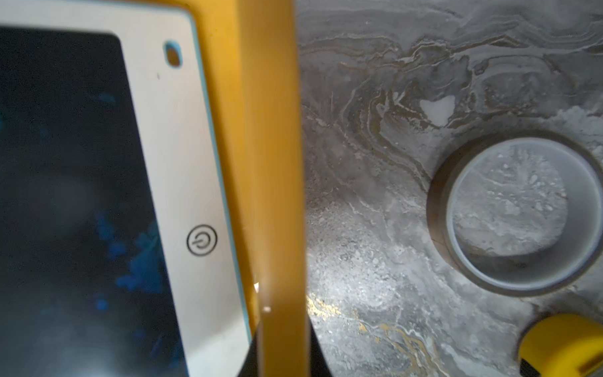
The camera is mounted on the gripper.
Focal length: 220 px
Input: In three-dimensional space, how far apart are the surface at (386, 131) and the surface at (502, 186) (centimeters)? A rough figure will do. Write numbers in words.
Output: eight centimetres
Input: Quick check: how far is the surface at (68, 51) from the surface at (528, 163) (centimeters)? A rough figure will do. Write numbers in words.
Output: twenty-four centimetres
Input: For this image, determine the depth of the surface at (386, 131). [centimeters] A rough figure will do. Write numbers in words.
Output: fifteen centimetres
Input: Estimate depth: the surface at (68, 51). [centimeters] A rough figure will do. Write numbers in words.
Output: seven centimetres
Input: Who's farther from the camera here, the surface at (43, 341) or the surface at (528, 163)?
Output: the surface at (528, 163)
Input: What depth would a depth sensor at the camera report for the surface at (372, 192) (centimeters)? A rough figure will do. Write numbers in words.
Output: sixteen centimetres
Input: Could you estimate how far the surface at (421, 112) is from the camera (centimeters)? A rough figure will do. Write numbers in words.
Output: fifteen centimetres
